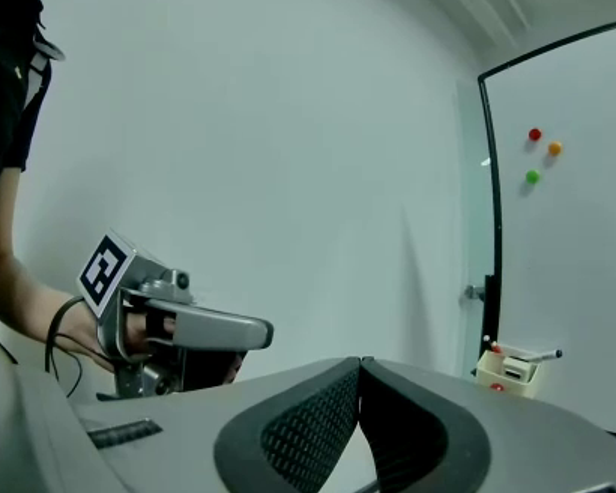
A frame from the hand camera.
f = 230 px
The orange magnet located at <553, 149> appears at a camera distance of 28 centimetres.
In this image, the surface at <164, 203> is behind the green magnet located at <532, 176> by roughly 25 centimetres.
Measured from the camera, the surface at <559, 349> is 25 centimetres away.
Along the camera's viewing axis, the surface at <364, 248> is 80 centimetres out.
Measured point to point, the green magnet located at <532, 176> and the orange magnet located at <553, 149> are 8 centimetres apart.
